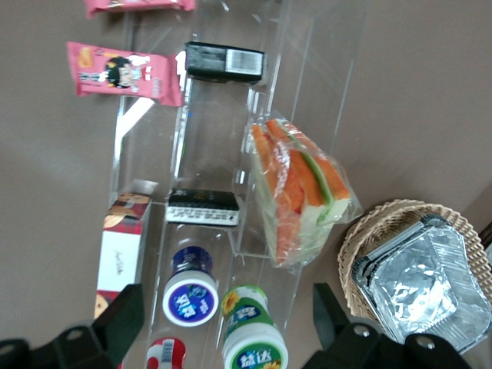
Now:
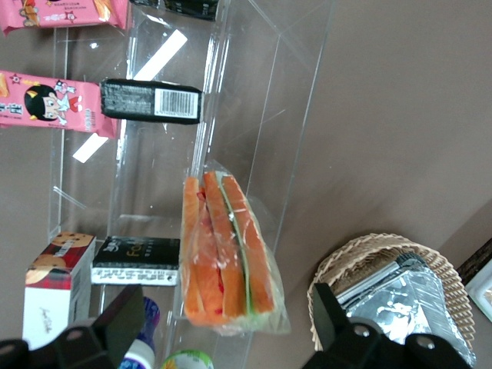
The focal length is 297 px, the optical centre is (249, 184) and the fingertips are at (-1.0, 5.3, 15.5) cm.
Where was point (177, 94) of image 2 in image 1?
[245, 54]
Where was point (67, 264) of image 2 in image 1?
[136, 213]
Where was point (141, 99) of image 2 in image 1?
[216, 58]
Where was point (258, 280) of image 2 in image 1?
[333, 180]
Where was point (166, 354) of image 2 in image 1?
[226, 289]
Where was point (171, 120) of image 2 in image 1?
[238, 77]
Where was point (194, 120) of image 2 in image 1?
[258, 77]
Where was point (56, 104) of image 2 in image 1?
[130, 74]
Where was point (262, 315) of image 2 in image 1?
[340, 201]
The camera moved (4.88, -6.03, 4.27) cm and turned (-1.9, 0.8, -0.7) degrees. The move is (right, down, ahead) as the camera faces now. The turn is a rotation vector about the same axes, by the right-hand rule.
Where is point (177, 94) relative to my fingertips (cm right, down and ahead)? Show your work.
Match in image 1: (245, 54)
Lens distortion: small
Without the rotation = (245, 54) rotated by (1.9, -0.8, 0.7) degrees = (242, 42)
Parallax in x = 242 − 177 = 65 px
Pixels from centre = 242 − 249 = -7 px
Depth = (focal length × move right − pixels from centre × move ahead) / parallax = (297 × 4.88 − (-7) × 4.27) / 65 = (1449.36 − (-29.89)) / 65 = 1479.25 / 65 = 22.8 cm
Right of the camera = (x − centre x) × depth / focal length = (177 − 249) × 22.8 / 297 = -5.5 cm
Down from the camera = (y − centre y) × depth / focal length = (94 − 184) × 22.8 / 297 = -6.9 cm
From the fingertips = (right, down, depth) − fingertips = (-5.5, -6.9, 22.8) − (-1.0, 5.3, 15.5) = (-4.5, -12.2, 7.3) cm
Between the fingers? no
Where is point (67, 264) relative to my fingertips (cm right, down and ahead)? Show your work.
Match in image 1: (136, 213)
Lens distortion: small
Without the rotation = (136, 213) rotated by (1.9, -0.8, 0.7) degrees = (131, 202)
Parallax in x = 131 − 67 = 64 px
Pixels from centre = 131 − 249 = -118 px
Depth = (focal length × move right − pixels from centre × move ahead) / parallax = (297 × 4.88 − (-118) × 4.27) / 64 = (1449.36 − (-503.86)) / 64 = 1953.22 / 64 = 30.5 cm
Right of the camera ≈ -18.9 cm
Down from the camera ≈ 8.3 cm
From the fingertips = (right, down, depth) − fingertips = (-18.9, 8.3, 30.5) − (-1.0, 5.3, 15.5) = (-17.9, 3.0, 15.0) cm
Between the fingers? no
